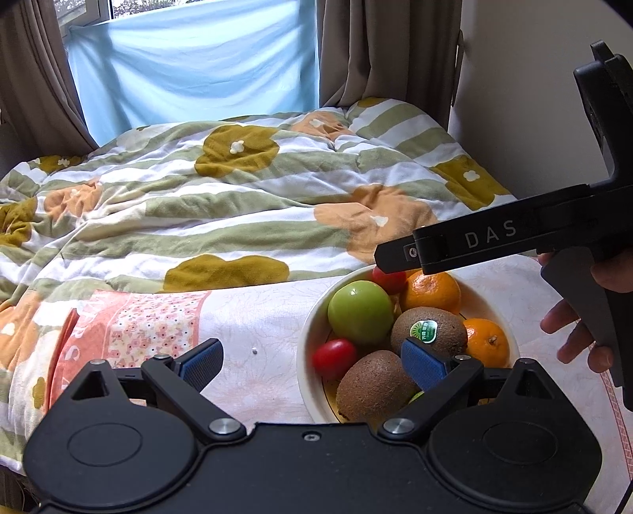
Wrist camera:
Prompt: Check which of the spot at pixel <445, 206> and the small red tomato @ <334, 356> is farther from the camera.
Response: spot at pixel <445, 206>

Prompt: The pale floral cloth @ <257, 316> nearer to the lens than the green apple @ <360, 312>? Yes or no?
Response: No

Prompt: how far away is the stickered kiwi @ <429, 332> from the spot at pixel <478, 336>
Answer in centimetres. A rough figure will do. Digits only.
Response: 5

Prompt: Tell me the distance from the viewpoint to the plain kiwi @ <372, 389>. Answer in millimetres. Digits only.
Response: 194

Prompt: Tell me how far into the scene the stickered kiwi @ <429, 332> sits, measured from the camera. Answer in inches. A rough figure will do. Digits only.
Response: 8

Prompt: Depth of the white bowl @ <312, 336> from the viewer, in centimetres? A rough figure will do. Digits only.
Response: 24

